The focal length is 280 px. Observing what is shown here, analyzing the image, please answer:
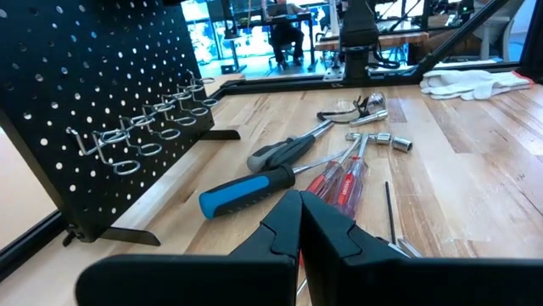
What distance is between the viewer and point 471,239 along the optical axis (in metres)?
0.265

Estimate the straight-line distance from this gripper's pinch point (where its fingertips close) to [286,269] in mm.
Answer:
72

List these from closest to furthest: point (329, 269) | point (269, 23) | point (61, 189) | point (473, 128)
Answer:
1. point (329, 269)
2. point (61, 189)
3. point (473, 128)
4. point (269, 23)

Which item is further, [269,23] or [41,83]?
[269,23]

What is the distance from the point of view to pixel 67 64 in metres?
0.268

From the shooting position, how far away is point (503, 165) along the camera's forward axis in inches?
13.88

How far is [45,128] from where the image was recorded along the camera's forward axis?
0.822 feet

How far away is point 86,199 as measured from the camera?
0.962 ft

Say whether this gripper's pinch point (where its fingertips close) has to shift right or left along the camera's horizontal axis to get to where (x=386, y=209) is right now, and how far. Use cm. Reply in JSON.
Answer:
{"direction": "right", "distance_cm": 12.1}

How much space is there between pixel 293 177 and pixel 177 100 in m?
0.217

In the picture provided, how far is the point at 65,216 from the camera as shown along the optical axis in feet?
0.944

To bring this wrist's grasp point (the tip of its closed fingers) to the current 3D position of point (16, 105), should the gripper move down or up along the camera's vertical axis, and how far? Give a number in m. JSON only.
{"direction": "up", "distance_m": 0.061}

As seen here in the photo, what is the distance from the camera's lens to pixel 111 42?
1.034ft

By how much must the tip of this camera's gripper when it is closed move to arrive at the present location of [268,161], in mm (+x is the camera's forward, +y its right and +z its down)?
(284, -18, -10)

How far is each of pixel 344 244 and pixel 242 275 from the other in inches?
1.39

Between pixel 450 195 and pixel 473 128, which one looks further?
pixel 473 128

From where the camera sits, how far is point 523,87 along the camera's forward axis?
568 millimetres

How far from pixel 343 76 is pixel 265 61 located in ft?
11.477

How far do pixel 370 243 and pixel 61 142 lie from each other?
30.7cm

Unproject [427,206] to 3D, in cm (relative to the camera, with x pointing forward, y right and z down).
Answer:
(31.2, 17.5, 5.7)

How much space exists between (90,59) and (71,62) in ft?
0.072

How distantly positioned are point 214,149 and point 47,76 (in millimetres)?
293

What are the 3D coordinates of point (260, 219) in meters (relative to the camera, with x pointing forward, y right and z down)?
(0.338, -0.016, 0.078)

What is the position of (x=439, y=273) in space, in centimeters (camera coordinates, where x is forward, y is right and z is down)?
(3.5, 2.1, 1.5)

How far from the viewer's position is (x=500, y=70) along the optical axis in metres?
0.701

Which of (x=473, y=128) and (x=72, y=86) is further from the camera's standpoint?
(x=473, y=128)

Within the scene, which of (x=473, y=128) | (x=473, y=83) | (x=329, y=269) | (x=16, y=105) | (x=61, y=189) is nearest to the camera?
(x=329, y=269)
